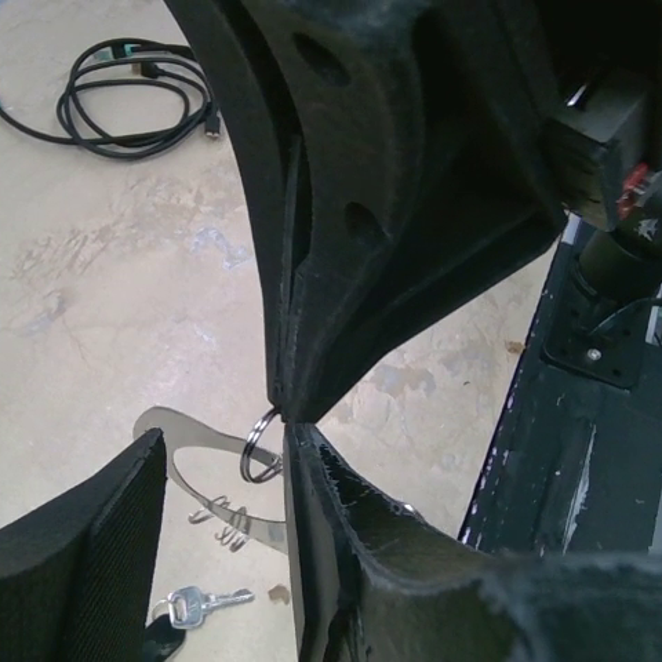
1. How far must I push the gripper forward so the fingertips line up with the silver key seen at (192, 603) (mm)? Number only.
42
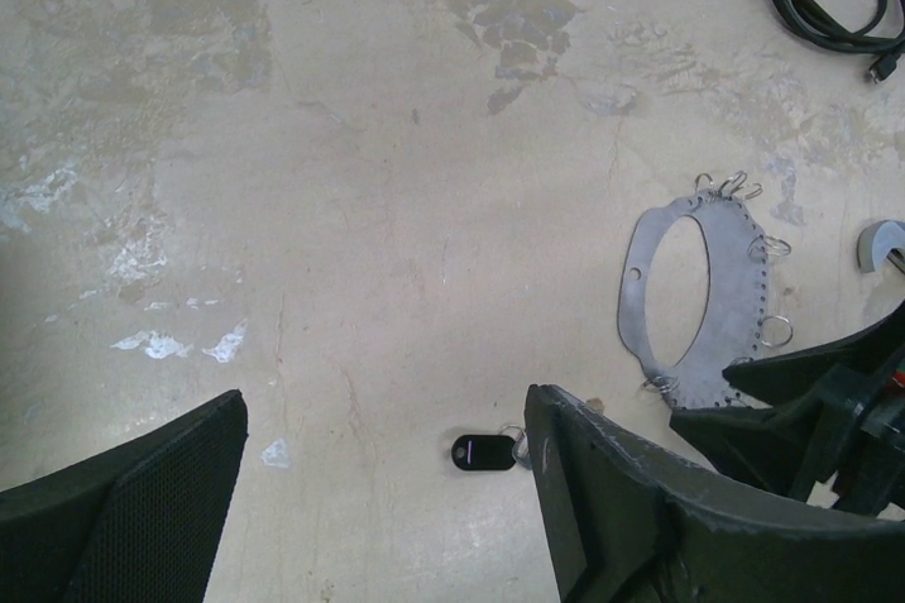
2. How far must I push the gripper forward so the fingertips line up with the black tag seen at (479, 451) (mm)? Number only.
73
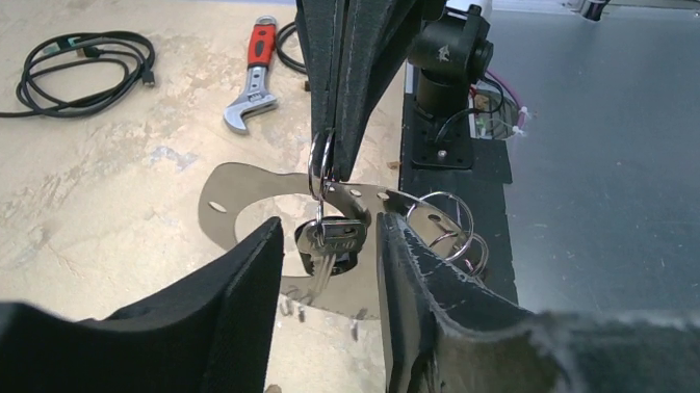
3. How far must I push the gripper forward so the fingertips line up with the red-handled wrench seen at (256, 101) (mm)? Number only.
342
